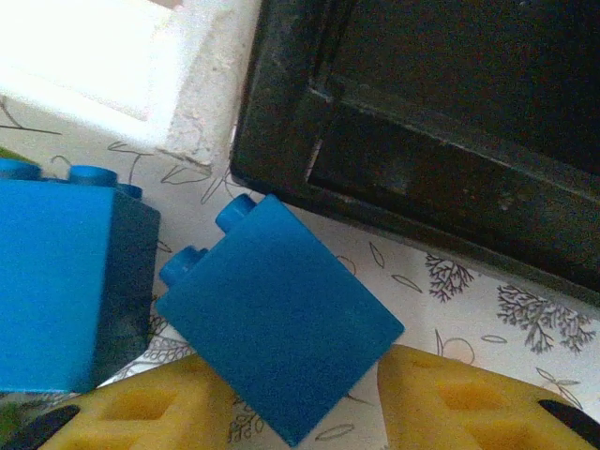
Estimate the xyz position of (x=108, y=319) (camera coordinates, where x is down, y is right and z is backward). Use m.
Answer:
(0.019, -0.038, -0.072)

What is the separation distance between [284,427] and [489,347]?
0.228 ft

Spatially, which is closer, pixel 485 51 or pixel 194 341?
pixel 194 341

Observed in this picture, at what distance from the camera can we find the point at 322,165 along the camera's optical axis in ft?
0.22

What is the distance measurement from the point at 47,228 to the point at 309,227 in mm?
62

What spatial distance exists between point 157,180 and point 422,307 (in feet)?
0.27

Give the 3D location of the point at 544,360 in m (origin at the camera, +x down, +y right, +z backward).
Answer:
(0.040, 0.071, -0.107)

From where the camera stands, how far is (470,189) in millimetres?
69

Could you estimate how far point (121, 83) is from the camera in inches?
2.69

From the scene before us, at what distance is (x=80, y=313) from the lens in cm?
6.7

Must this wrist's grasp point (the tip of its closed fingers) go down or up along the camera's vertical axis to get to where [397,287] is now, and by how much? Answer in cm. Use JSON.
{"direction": "up", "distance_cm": 1.8}

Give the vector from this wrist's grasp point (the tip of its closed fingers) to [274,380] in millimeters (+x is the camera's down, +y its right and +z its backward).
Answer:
(-6, -7, 25)

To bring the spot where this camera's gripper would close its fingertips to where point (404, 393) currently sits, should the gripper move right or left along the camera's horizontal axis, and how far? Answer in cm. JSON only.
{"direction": "right", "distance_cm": 1.9}

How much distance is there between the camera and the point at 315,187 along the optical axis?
0.07 metres

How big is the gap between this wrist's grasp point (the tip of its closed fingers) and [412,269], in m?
0.04

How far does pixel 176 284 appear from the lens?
6.8cm

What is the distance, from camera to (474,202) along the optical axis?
70 mm

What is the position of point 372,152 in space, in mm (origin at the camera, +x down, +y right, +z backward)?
(-13, 13, -67)

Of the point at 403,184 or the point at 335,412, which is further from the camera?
the point at 335,412

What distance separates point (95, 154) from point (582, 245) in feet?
0.40

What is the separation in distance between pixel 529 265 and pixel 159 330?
91 millimetres

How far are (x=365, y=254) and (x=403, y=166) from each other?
1.65 inches

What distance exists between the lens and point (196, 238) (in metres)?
0.10

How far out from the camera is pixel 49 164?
99 millimetres
